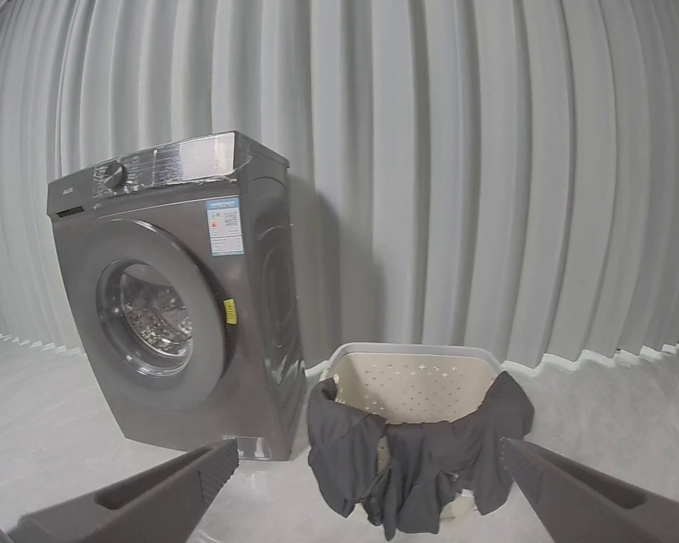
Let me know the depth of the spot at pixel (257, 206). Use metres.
Roughly 0.614 metres from the viewpoint.

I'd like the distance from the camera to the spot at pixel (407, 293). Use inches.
40.2 inches from the camera.

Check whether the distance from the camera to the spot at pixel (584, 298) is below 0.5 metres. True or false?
False

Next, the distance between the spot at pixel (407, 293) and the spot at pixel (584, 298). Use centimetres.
Around 79.9 centimetres, point to point.

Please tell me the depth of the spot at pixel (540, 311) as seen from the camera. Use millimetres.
Roughly 976 millimetres from the viewpoint.

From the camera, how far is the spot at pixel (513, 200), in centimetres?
Depth: 89.5 centimetres.

